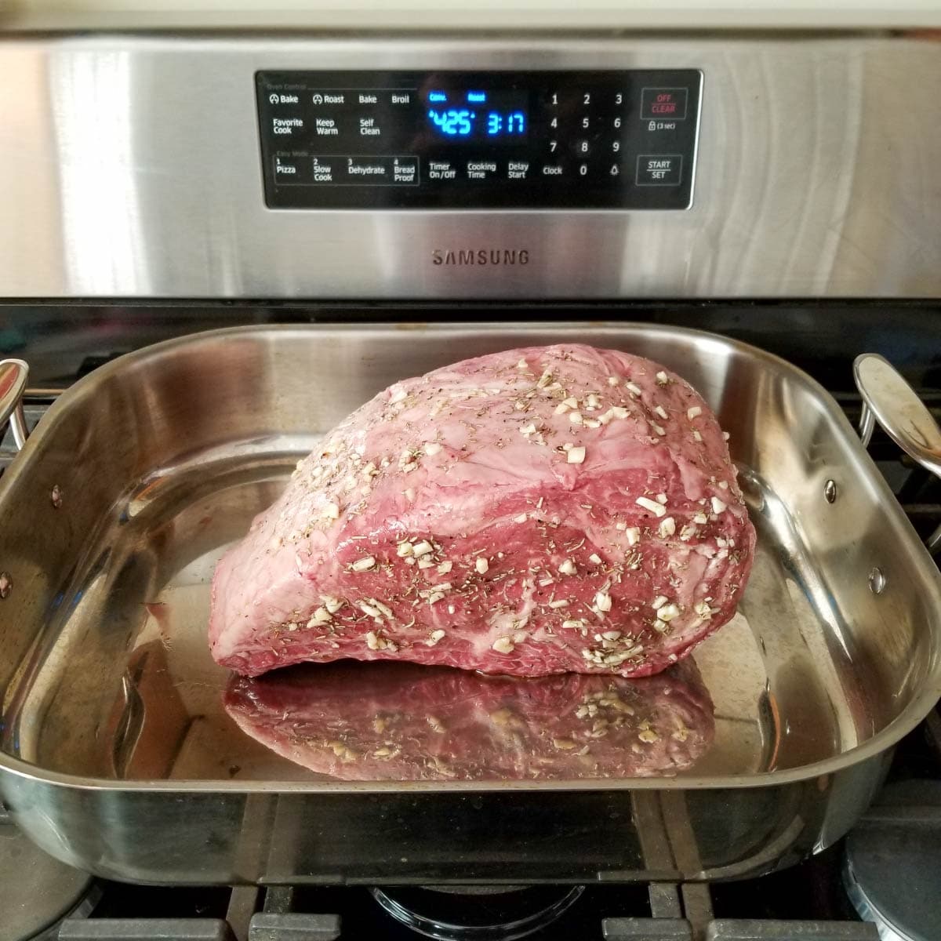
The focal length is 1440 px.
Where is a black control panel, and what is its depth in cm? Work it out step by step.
Location: (478, 140)
Edge pixels: (263, 140), (692, 140)
Apparent span = 692 - 263 = 429 px
Real span: about 24.3 cm
Depth = focal length * real span / apparent span = 1440 * 24.3 / 429 = 81.6 cm
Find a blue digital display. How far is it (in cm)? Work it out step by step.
Location: (478, 114)
Edge pixels: (426, 112), (528, 117)
Apparent span = sqrt((528 - 426)^2 + (117 - 112)^2) = 102 px
Real span: about 5.7 cm
Depth = focal length * real span / apparent span = 1440 * 5.7 / 102 = 80.5 cm
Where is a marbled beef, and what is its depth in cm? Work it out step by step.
Location: (499, 525)
Edge pixels: (212, 585), (735, 484)
Apparent span = sqrt((735 - 212)^2 + (585 - 484)^2) = 533 px
Real span: about 27.0 cm
Depth = focal length * real span / apparent span = 1440 * 27.0 / 533 = 72.9 cm
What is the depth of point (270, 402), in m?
0.914
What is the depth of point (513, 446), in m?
0.709
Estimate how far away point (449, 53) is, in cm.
79.5
